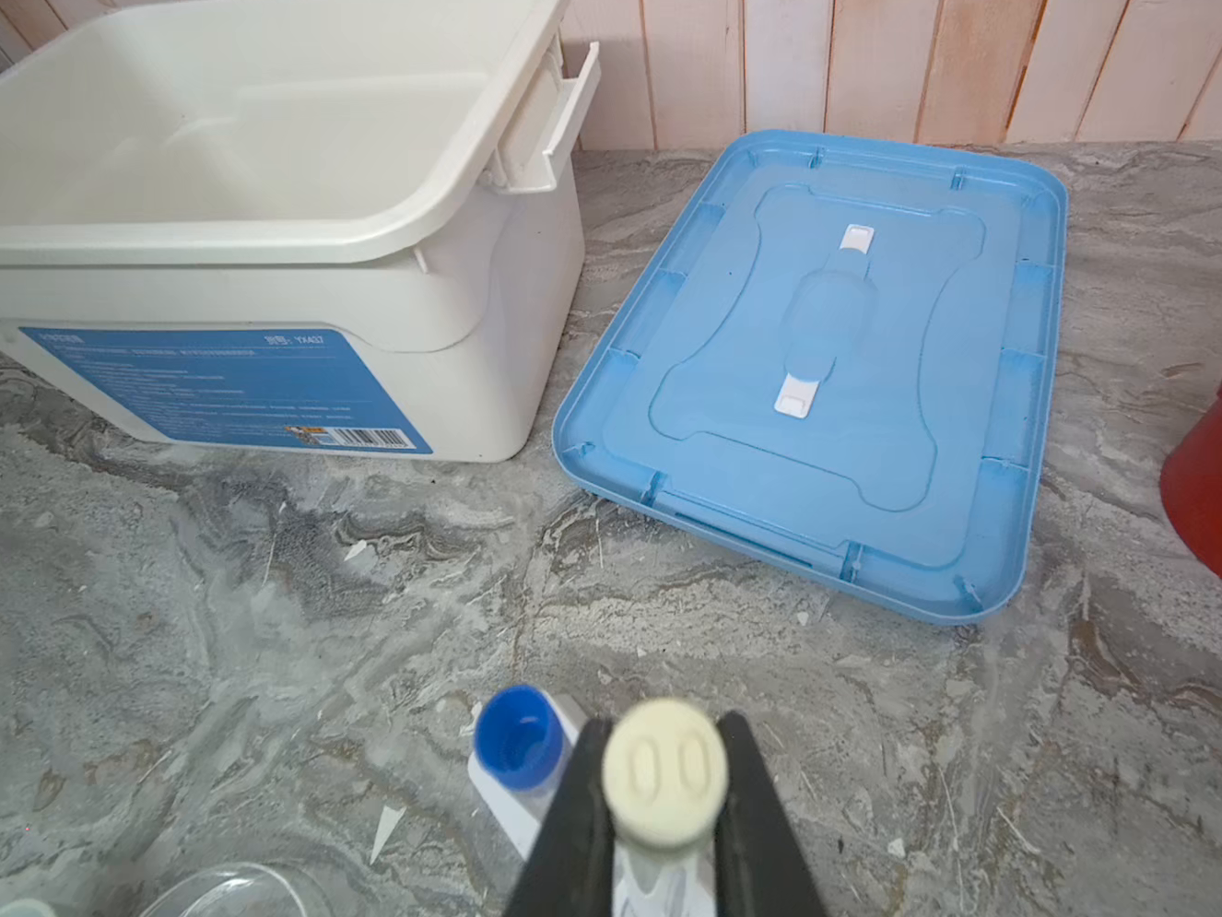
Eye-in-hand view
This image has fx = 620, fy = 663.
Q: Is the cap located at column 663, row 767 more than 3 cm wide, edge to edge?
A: no
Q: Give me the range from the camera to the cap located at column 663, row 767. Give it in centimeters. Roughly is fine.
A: The cap located at column 663, row 767 is at a depth of 7 cm.
